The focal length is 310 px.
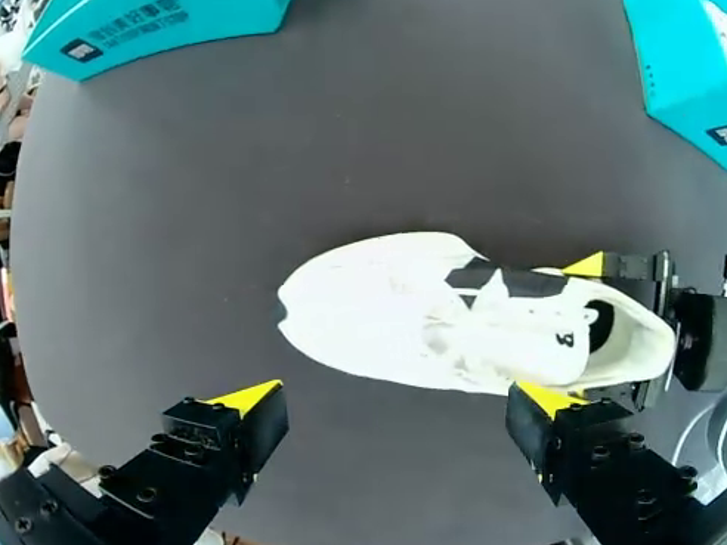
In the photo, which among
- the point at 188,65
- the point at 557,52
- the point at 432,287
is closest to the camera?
the point at 432,287

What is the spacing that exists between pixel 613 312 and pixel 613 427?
197 millimetres

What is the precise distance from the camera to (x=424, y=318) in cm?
18.8

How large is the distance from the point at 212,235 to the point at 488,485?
391 millimetres

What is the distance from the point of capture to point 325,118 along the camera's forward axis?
0.240 metres

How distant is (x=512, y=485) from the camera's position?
27.5 cm

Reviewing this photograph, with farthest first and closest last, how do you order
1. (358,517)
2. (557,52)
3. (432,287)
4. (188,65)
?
(358,517) > (188,65) > (557,52) > (432,287)

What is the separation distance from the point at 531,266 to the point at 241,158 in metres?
0.271

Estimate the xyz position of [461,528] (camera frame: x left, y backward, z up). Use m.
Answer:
(-0.114, -0.289, -0.333)

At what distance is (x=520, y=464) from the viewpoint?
27.1 cm

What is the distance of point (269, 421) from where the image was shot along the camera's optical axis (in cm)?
9.6

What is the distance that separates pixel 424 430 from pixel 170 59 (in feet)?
1.568

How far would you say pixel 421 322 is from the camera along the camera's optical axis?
188 mm

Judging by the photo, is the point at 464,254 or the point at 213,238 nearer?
the point at 464,254

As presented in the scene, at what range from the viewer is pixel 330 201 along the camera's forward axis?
0.248m

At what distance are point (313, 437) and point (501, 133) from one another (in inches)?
13.16

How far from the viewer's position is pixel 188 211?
0.258 m

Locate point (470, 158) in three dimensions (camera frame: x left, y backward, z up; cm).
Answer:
(-8.7, -23.6, 9.5)

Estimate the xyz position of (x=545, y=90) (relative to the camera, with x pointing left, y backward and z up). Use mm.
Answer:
(-166, -220, 173)

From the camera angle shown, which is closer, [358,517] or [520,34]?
[520,34]

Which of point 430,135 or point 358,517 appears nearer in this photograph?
point 430,135

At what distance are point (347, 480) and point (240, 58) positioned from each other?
446 millimetres

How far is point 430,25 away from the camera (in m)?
0.220
